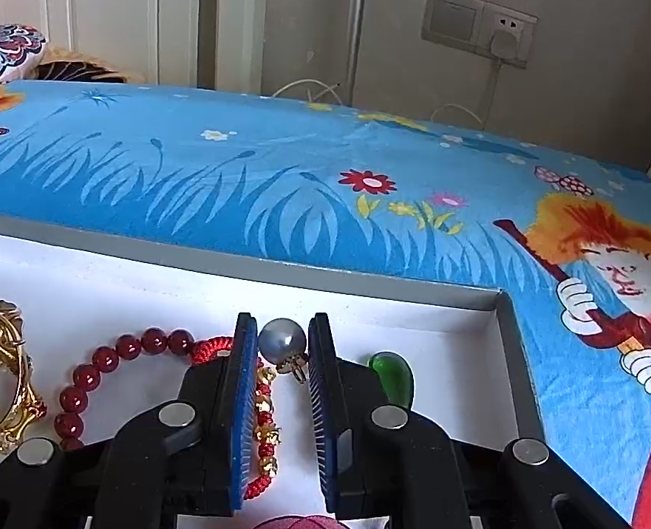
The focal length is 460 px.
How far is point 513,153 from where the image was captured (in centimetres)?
40.4

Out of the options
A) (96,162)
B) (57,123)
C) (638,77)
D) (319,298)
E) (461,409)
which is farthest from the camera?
(638,77)

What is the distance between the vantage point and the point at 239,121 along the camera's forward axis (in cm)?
37.2

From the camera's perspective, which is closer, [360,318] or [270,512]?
[270,512]

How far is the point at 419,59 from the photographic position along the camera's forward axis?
67.7 centimetres

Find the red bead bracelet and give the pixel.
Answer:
[100, 380]

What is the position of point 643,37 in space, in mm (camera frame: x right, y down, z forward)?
(519, -336, 527)

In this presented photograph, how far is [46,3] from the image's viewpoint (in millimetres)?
739

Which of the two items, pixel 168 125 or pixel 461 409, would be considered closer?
pixel 461 409

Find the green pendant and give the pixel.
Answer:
(391, 372)

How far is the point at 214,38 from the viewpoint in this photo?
2.376 ft

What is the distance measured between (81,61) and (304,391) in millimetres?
862

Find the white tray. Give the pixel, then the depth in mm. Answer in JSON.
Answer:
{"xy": [513, 343], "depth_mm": 189}

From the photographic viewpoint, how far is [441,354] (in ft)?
0.69

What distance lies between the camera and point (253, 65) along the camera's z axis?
718 mm

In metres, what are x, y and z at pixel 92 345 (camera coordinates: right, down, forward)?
(-0.103, 0.039, 0.184)

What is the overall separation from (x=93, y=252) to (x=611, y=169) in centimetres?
49.5

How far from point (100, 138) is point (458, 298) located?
11.57 inches

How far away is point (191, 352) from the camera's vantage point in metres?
0.19

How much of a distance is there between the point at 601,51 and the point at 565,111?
0.402 feet
